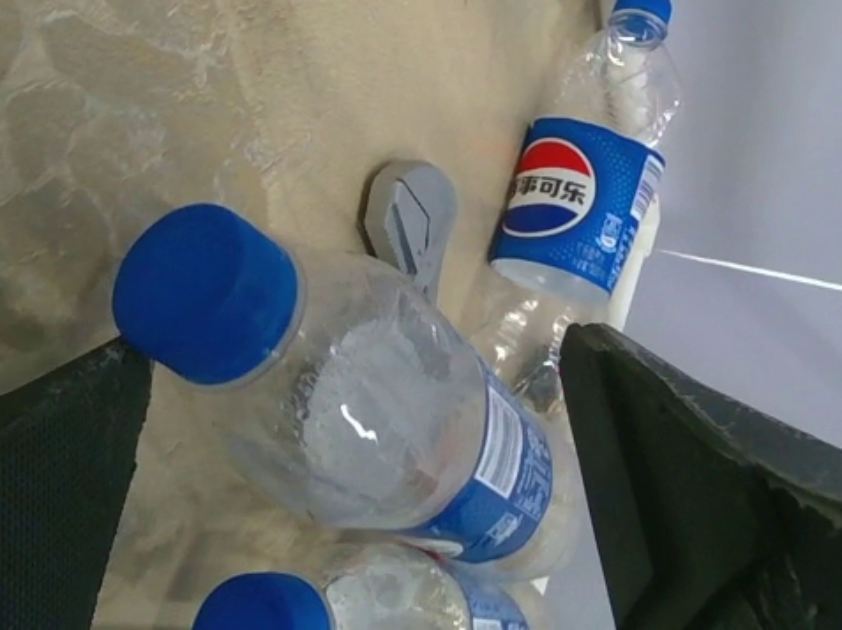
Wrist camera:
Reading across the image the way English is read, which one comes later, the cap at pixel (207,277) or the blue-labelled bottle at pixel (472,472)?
the blue-labelled bottle
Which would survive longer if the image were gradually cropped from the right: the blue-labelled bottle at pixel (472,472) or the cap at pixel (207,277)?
the cap
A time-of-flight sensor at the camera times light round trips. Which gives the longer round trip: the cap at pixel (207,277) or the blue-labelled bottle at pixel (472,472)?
the blue-labelled bottle
